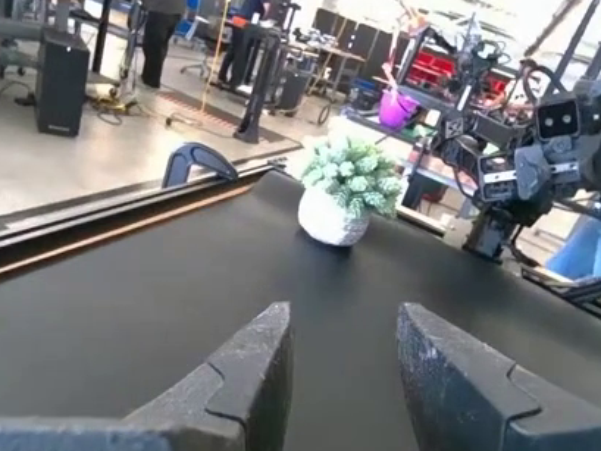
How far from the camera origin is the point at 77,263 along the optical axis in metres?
0.408

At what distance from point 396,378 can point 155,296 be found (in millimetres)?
215

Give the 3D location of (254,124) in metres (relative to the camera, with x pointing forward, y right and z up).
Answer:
(4.645, -0.437, 0.973)

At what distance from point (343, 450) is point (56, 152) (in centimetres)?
309.0

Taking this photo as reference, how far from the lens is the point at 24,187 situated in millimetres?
2378

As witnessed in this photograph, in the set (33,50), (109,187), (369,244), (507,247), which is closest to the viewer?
(369,244)

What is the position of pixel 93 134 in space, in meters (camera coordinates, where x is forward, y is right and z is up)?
(3.456, -1.487, 0.652)

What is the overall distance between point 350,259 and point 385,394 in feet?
0.794

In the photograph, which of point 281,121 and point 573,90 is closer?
point 573,90

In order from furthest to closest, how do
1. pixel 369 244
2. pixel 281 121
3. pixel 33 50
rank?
pixel 281 121, pixel 33 50, pixel 369 244

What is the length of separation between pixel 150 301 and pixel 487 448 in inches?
14.22

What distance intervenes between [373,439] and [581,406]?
11.39 inches

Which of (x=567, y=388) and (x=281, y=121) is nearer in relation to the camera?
(x=567, y=388)

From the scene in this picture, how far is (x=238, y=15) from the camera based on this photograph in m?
4.909

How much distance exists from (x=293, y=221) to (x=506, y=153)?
28.5 centimetres

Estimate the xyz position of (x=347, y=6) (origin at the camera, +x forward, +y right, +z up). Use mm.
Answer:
(4851, 475, 2197)

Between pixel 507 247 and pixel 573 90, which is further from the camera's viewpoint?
pixel 507 247

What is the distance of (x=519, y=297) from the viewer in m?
0.651

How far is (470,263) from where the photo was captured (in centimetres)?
70.8

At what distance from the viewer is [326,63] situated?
515.9 cm

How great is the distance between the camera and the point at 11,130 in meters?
3.007

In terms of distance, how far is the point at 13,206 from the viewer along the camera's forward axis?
7.115ft

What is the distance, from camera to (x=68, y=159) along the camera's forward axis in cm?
289.3
